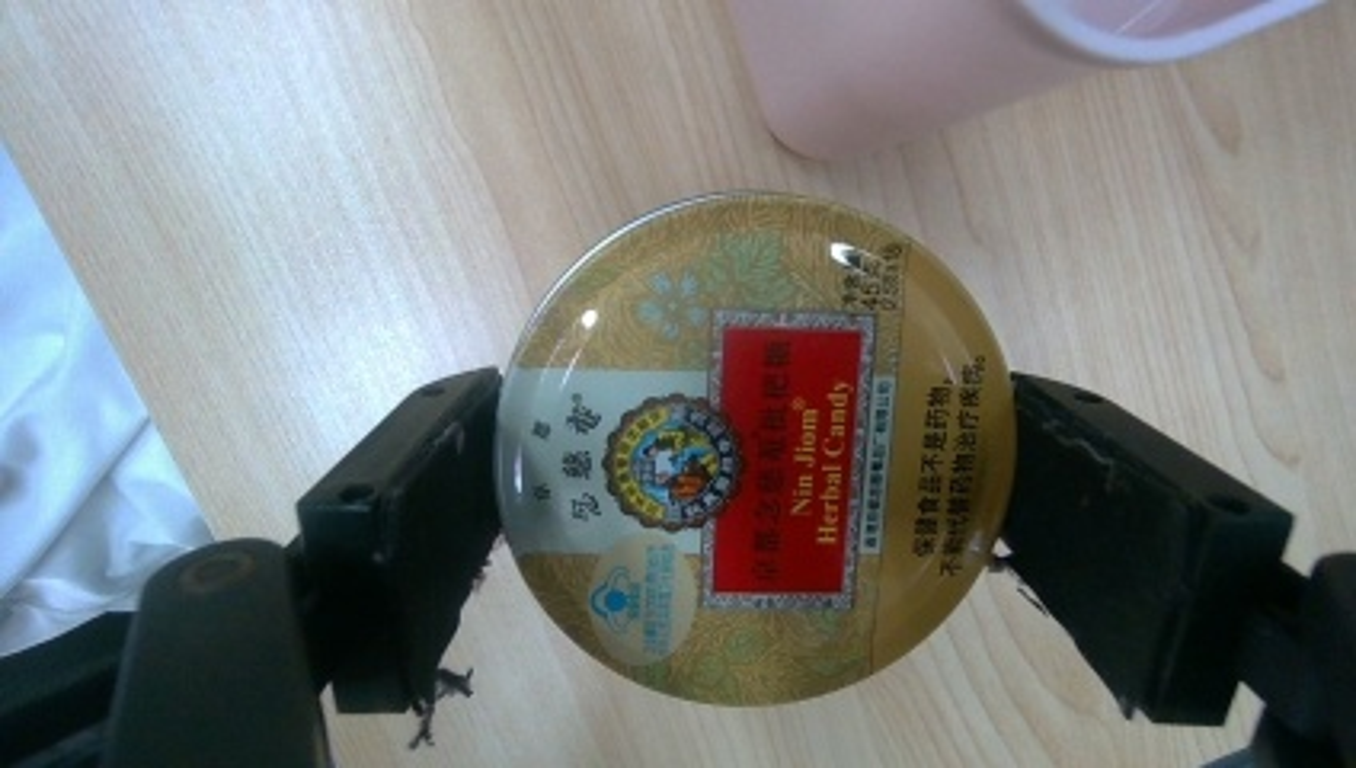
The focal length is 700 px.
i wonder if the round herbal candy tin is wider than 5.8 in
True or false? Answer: false
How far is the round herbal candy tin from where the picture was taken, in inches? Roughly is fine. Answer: 3 in
